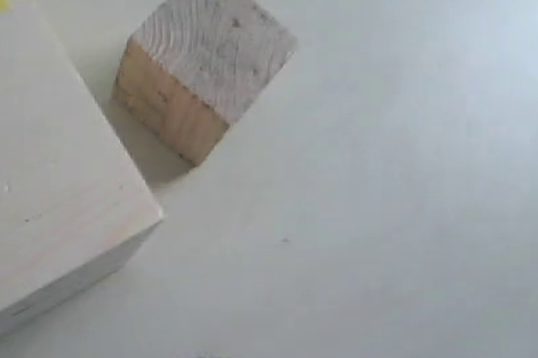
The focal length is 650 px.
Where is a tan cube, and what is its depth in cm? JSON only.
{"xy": [203, 57], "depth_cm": 24.3}
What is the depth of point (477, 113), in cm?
33.5
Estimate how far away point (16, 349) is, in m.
0.252
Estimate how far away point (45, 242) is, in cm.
18.4
